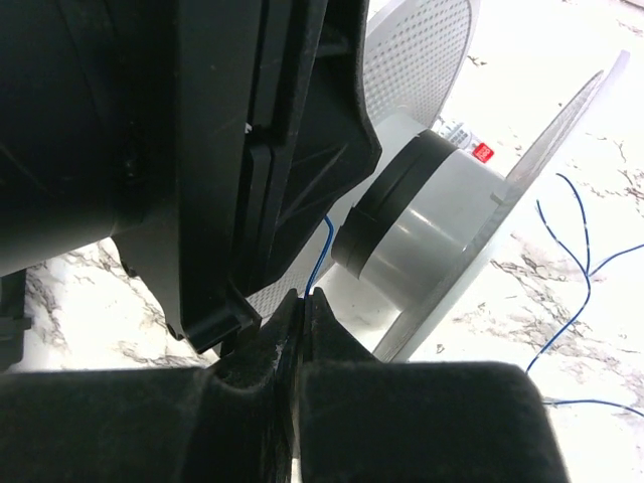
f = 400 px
Query: Could you tell me how far apart point x=263, y=196 and point x=73, y=367 really are in cm? Round it.
Result: approximately 33cm
Query: Could you tell me how far apart point x=500, y=391 and point x=471, y=315 really are in cm? Round it.
Result: approximately 28cm
Query: Could you tell me how far apart point x=593, y=243 and point x=373, y=267 really are in cm? Round it.
Result: approximately 22cm
Query: Distance from camera: which is greater, point x=471, y=315 or point x=257, y=211?
Result: point x=471, y=315
Query: Estimate the distance from the camera to point x=73, y=367. Measure in cm. Round it.
Result: approximately 32cm
Query: How far from the camera would you say point x=593, y=243 is in cm? Round it.
Result: approximately 29cm
Query: how far away is point x=500, y=391 from the camera in this shot
Measure in cm. Round it.
Result: approximately 3cm
